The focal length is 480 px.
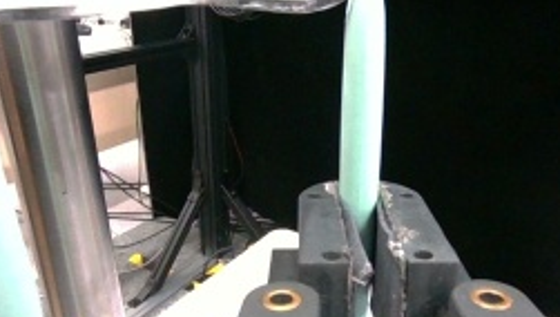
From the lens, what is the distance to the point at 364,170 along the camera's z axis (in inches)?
4.11

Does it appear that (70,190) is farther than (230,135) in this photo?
No

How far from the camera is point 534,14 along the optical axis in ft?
3.30

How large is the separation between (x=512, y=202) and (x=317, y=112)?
565mm

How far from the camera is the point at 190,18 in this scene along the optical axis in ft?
4.48

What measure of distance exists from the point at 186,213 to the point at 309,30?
0.68 meters

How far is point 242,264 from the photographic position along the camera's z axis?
0.68 m

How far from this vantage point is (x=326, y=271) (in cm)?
8.0

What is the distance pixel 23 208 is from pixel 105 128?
1707mm

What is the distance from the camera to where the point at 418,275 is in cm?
7.7

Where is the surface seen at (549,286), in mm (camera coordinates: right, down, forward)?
(679, 322, 1150)

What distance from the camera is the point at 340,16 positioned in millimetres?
1250

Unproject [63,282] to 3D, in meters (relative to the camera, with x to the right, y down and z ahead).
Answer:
(-0.054, 0.031, 0.123)

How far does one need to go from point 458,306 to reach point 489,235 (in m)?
1.26

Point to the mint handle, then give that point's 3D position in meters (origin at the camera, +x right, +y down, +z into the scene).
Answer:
[360, 88], at (0.016, -0.014, 0.096)

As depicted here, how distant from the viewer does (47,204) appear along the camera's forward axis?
0.12 m

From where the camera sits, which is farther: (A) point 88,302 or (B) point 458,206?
(B) point 458,206

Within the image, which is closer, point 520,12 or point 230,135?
point 520,12
